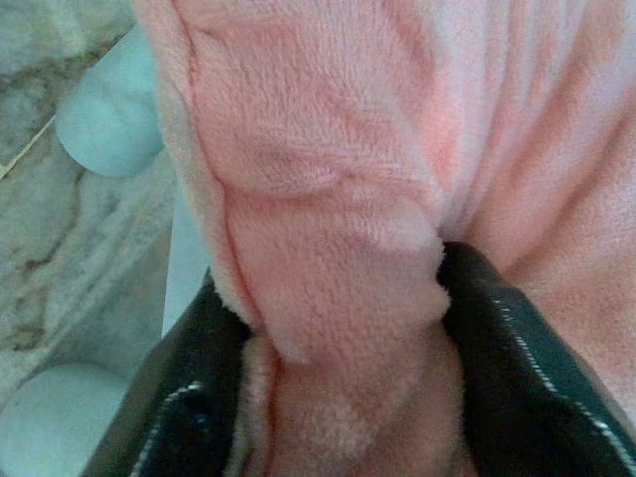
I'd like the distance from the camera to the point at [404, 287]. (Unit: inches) 2.6
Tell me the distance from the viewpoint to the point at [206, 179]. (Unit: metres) 0.064
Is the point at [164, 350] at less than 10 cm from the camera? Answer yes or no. yes
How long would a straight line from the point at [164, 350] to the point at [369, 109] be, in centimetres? 5.0
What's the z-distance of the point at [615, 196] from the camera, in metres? 0.092
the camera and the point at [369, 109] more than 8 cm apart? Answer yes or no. no
